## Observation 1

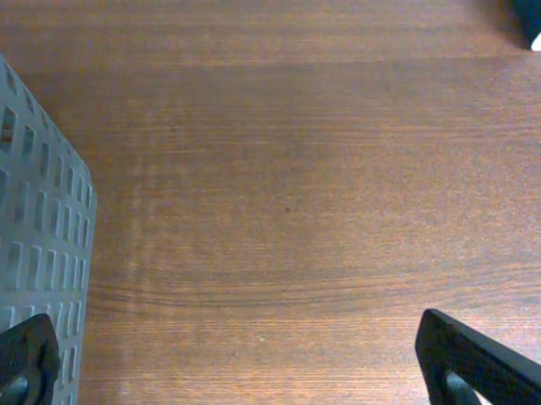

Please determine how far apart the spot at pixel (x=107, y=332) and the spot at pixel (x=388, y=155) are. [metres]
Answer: 0.342 meters
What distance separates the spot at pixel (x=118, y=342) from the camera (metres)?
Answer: 0.345 meters
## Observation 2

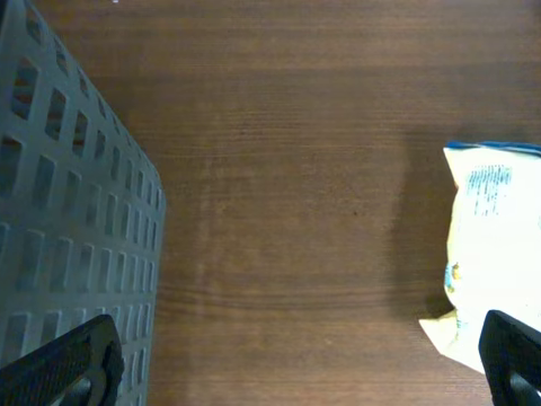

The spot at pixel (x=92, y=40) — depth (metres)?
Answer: 0.471 meters
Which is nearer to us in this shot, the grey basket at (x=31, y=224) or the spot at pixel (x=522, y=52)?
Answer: the grey basket at (x=31, y=224)
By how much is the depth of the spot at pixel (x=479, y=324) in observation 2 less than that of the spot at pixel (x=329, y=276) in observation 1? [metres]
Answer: 0.079 meters
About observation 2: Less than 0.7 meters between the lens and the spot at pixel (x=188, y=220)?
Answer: yes
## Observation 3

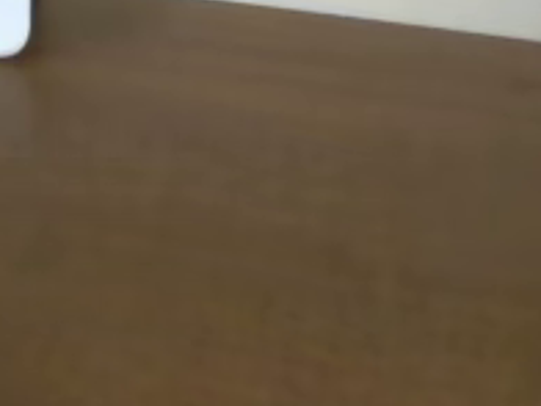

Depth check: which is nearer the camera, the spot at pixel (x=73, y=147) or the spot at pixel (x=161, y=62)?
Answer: the spot at pixel (x=73, y=147)
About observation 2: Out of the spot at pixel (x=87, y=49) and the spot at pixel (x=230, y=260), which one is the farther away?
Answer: the spot at pixel (x=87, y=49)
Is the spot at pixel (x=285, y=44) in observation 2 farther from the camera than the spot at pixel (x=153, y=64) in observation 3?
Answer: no
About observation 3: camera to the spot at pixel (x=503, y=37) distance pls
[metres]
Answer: 0.623 meters
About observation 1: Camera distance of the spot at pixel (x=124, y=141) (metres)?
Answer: 0.396 meters
